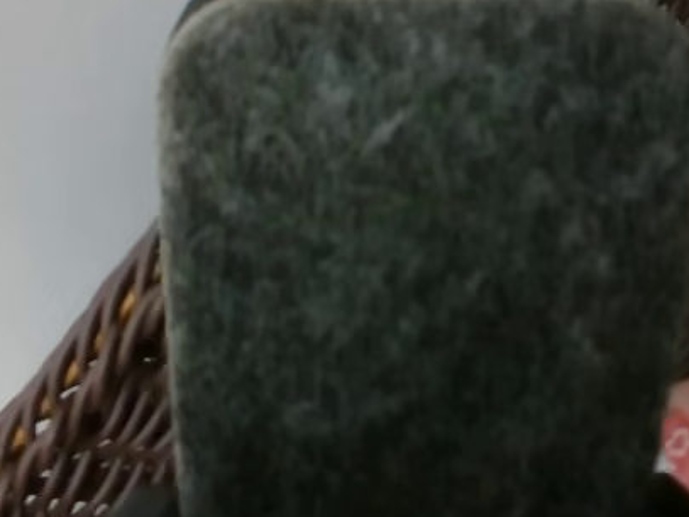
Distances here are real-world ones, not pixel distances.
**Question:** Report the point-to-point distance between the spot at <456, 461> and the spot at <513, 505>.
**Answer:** 9 mm

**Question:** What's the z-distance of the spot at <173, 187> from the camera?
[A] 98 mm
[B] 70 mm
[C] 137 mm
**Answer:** [A]

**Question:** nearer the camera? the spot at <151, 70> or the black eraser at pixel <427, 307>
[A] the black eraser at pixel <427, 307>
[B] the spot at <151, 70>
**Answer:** [A]

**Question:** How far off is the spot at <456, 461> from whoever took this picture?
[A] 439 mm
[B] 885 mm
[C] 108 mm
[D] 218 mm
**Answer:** [C]

